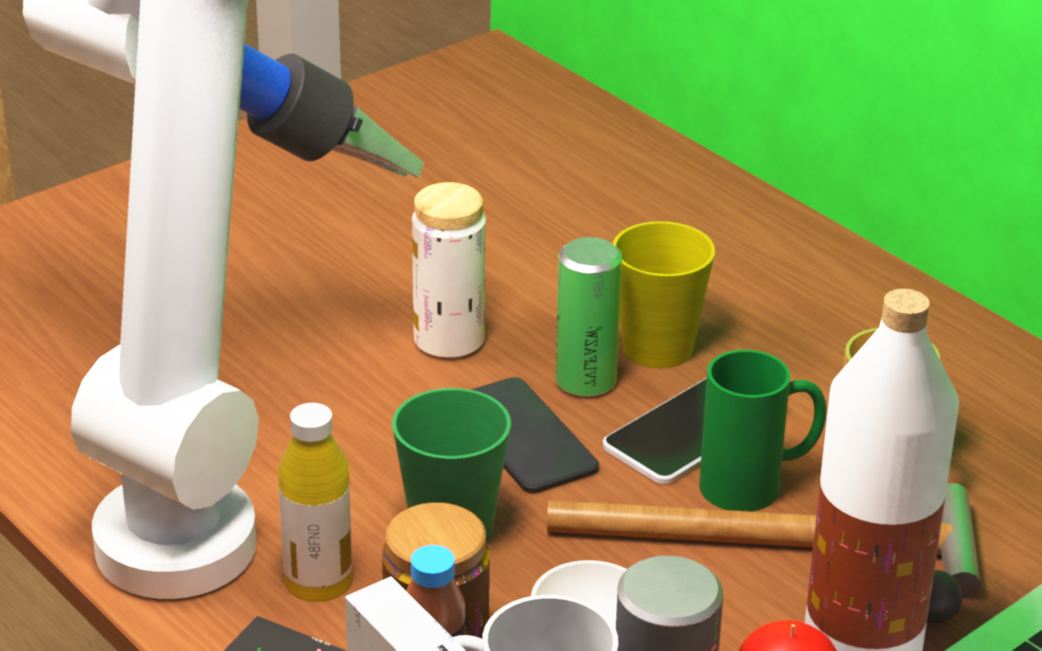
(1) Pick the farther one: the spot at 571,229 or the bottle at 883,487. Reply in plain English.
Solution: That would be the spot at 571,229.
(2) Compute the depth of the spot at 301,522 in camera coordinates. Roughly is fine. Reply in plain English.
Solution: Roughly 1.7 m.
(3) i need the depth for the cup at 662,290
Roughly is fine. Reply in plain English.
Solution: Around 2.0 m.
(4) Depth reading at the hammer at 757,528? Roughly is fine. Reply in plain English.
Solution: Approximately 1.8 m.
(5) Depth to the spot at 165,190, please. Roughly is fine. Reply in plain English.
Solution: Around 1.6 m.
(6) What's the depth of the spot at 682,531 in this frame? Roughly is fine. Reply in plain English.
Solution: The depth is 1.8 m.
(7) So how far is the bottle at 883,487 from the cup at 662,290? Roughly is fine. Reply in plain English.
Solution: Approximately 0.4 m.
